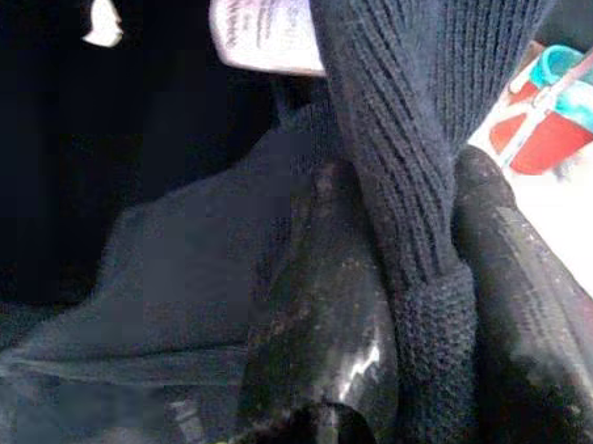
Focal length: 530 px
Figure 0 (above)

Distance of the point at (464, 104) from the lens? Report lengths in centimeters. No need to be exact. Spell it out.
seven centimetres
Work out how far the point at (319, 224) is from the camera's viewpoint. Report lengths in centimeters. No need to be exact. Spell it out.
six centimetres
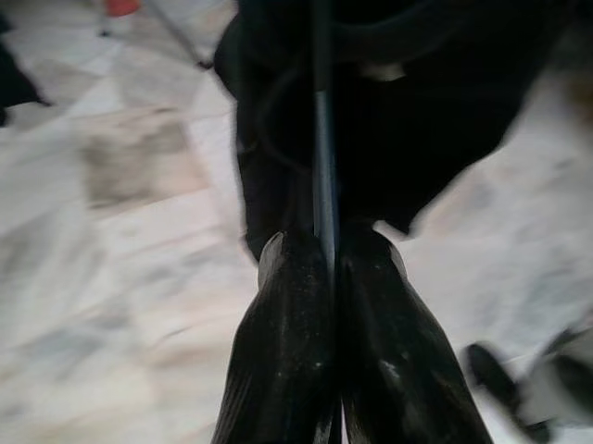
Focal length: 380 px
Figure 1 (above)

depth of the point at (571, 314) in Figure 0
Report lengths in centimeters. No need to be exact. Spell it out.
five centimetres
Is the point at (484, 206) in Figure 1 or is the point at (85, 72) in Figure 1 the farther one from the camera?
the point at (85, 72) in Figure 1
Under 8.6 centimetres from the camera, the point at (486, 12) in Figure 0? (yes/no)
yes
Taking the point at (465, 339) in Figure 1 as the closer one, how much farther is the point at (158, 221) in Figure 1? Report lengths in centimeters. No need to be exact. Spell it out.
twelve centimetres
